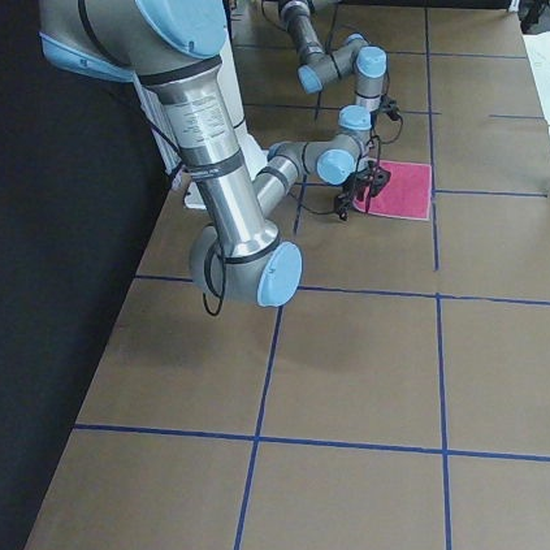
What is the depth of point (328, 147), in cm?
109.9
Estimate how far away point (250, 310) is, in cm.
121.0
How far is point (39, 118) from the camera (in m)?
0.94
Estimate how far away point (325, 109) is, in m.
1.69
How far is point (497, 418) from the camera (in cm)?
104.9
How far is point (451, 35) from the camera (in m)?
2.01
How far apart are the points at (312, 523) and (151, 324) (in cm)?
61.9
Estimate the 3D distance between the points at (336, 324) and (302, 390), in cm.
19.2
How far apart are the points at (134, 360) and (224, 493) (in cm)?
39.1
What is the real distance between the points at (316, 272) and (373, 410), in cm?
41.3
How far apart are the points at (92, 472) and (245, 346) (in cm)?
40.6
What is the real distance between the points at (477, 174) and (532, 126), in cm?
32.9
